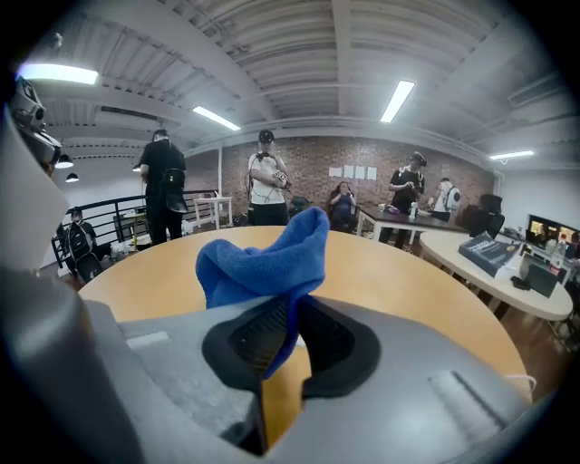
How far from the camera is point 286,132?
9.196 ft

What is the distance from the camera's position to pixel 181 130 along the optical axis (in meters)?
2.489

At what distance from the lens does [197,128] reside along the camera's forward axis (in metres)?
2.578

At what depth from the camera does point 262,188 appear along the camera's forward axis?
1377mm

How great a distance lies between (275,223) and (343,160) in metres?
2.230

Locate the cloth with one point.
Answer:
(267, 257)

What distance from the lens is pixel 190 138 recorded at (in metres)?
3.012

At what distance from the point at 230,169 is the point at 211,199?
4.292ft

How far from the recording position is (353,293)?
0.236 m

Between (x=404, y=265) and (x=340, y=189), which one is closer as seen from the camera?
(x=404, y=265)

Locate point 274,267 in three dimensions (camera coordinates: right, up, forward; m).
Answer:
(-0.014, -0.027, 0.094)

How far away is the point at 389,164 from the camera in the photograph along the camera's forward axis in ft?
7.879

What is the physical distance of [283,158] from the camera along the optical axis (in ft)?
9.827

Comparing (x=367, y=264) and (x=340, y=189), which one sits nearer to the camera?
(x=367, y=264)

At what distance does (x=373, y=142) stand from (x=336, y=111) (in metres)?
1.040

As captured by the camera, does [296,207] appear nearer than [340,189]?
No

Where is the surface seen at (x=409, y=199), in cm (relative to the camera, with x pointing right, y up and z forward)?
(144.5, 37.8, 138.6)

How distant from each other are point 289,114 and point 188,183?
3945mm
